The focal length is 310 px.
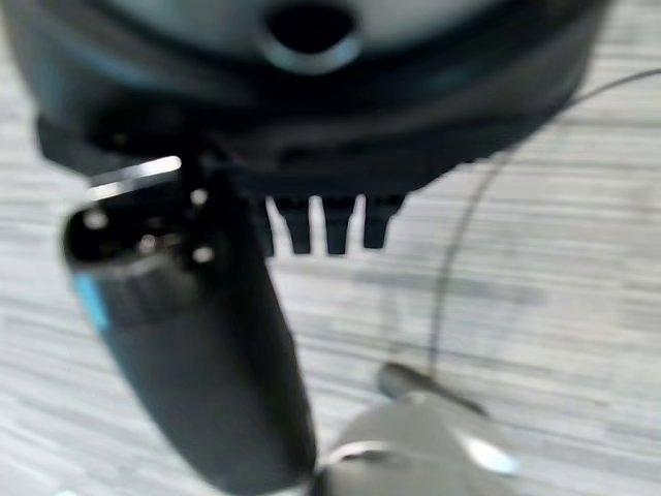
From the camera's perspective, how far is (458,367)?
56.0 centimetres

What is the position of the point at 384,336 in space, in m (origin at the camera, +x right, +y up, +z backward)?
(0.106, -0.150, -0.600)

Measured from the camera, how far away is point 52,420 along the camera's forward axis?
2.950 ft

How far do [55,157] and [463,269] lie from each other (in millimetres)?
576

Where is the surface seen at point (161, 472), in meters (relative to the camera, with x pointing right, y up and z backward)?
(-0.415, -0.529, -0.769)

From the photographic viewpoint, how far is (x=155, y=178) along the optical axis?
60mm

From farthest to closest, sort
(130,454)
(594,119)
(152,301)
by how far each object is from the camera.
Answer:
(130,454) > (594,119) > (152,301)

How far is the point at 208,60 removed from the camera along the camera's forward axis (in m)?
0.046

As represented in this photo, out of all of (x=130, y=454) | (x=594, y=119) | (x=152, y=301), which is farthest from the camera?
(x=130, y=454)

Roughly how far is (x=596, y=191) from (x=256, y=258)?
2.032ft

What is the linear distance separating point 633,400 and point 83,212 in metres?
0.716

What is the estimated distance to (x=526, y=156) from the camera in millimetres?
526

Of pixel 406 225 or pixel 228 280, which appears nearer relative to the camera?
pixel 228 280

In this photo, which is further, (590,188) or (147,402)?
(590,188)

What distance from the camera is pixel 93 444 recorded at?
84.5 cm

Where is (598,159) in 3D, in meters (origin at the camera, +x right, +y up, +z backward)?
(0.427, 0.157, -0.494)

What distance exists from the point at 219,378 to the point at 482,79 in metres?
0.079

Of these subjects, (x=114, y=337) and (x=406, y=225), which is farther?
(x=406, y=225)

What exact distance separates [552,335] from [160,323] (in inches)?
24.38

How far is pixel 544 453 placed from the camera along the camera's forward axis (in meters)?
0.525

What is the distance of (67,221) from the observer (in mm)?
64

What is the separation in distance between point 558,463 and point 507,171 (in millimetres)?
500

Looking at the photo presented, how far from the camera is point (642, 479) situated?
49.1 cm
